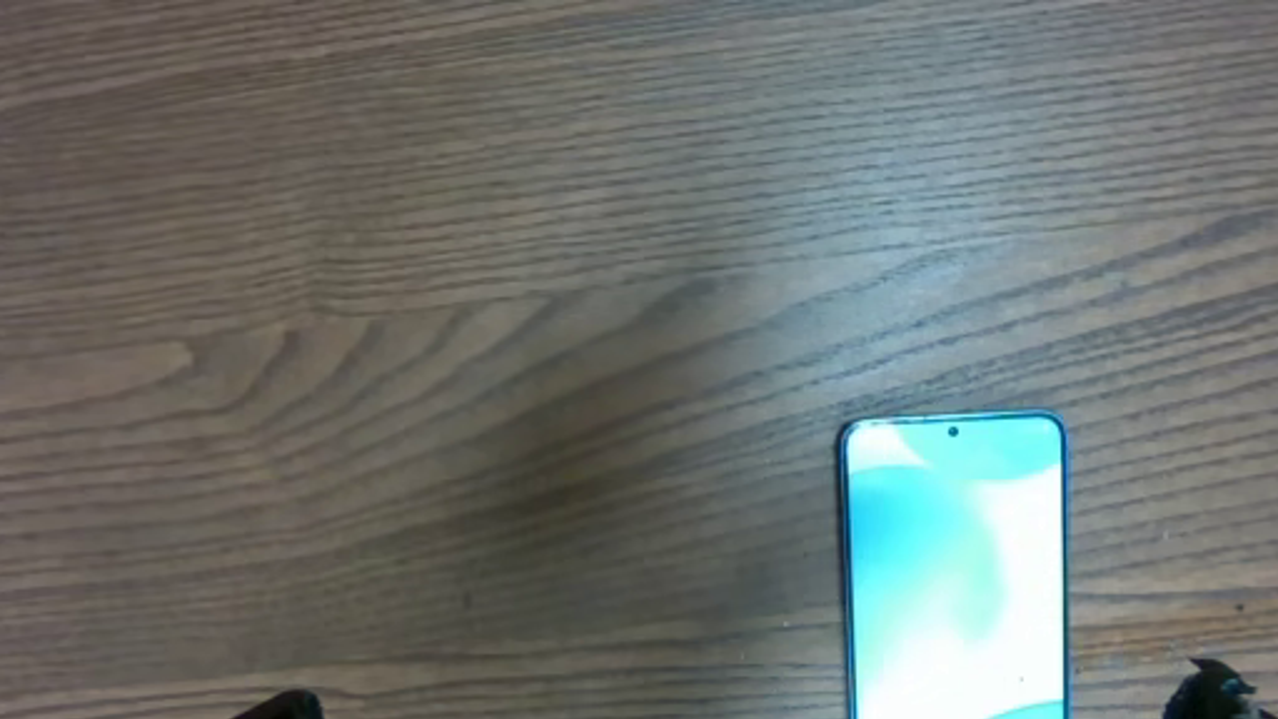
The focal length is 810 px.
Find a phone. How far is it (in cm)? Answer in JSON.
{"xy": [954, 478], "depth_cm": 27.2}
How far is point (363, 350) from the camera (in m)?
0.283
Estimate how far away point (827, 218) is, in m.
0.273
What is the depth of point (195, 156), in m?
0.277
